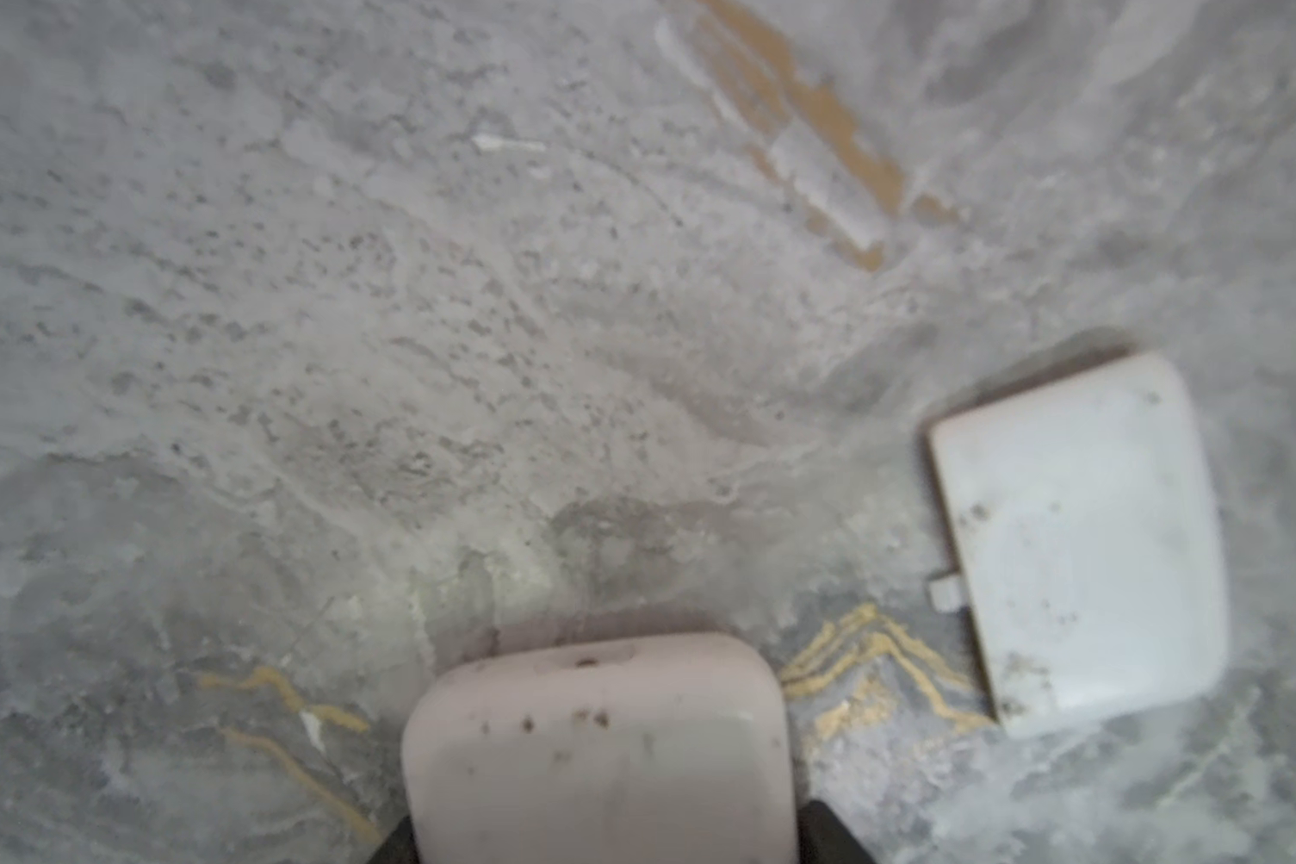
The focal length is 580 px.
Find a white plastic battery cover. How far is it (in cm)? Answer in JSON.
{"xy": [1074, 469], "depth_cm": 8.0}
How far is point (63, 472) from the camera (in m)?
0.089
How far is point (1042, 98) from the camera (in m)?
0.078
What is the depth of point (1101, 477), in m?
0.080
